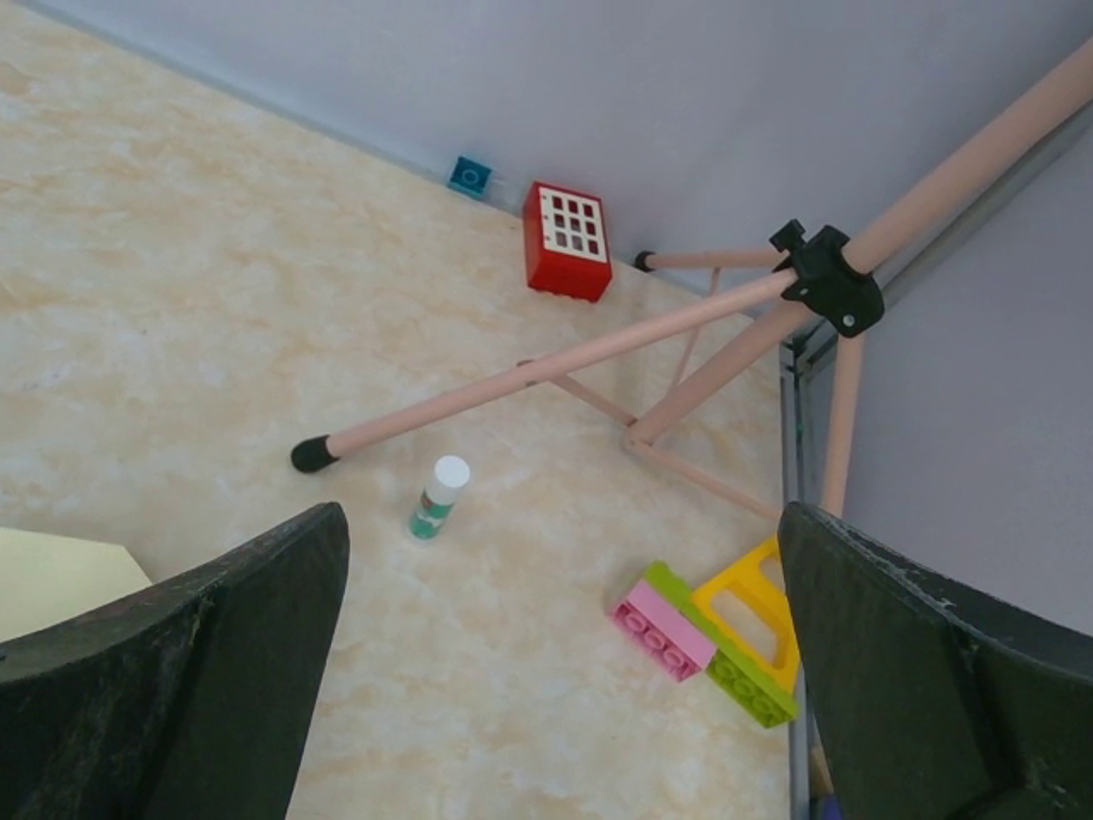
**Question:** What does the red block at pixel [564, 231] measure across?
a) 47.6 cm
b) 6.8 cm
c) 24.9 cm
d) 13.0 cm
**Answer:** b) 6.8 cm

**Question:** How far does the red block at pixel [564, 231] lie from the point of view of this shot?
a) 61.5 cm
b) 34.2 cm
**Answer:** a) 61.5 cm

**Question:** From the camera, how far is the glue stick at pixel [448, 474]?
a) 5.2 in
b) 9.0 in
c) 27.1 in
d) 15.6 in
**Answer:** d) 15.6 in

